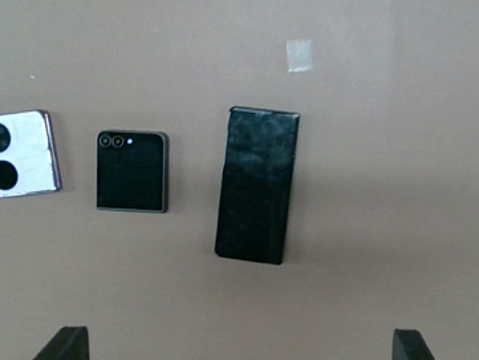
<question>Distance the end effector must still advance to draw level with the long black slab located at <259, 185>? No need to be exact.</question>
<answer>Something like 36 centimeters.</answer>
